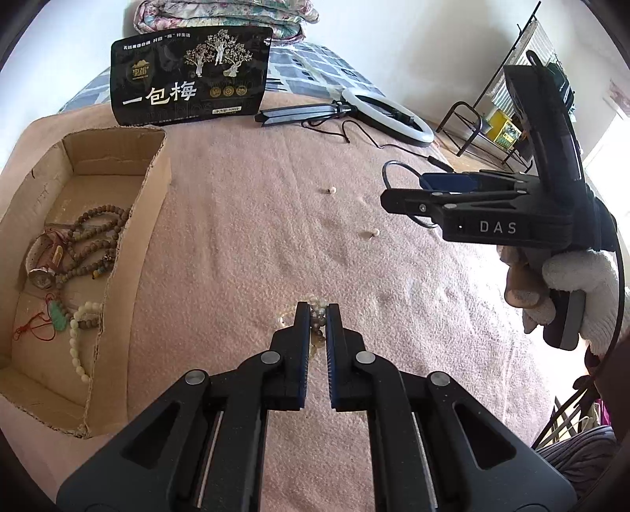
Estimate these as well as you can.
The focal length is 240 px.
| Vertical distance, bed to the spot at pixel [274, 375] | 4.0 inches |
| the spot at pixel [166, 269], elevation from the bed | 0.0 inches |
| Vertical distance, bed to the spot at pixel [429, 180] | 3.5 inches |
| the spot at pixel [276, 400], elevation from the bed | 4.1 inches |
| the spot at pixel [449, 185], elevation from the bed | 3.9 inches |
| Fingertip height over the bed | 2.6 inches |
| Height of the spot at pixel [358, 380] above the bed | 4.4 inches |
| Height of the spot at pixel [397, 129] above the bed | 1.0 inches |
